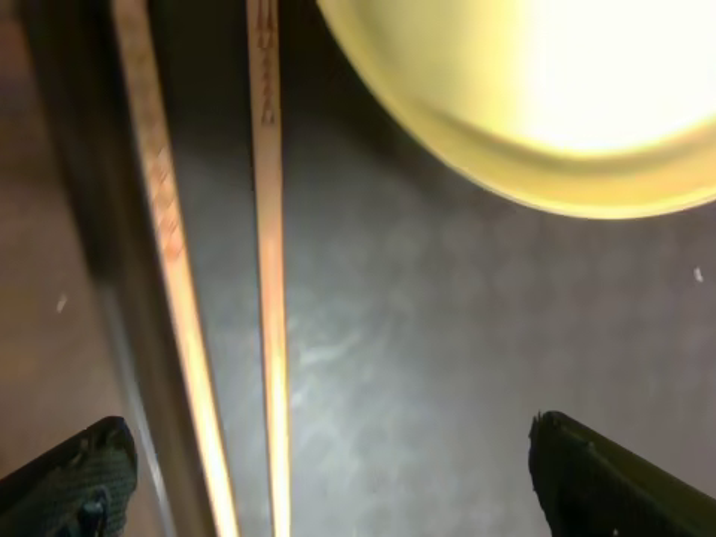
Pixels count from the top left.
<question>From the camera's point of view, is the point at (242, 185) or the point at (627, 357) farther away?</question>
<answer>The point at (627, 357).</answer>
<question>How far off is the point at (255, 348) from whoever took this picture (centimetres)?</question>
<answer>15.1 cm.</answer>
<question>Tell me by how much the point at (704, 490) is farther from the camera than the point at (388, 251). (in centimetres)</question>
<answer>6.4 cm.</answer>
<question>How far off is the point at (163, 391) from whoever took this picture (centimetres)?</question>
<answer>14.9 cm.</answer>
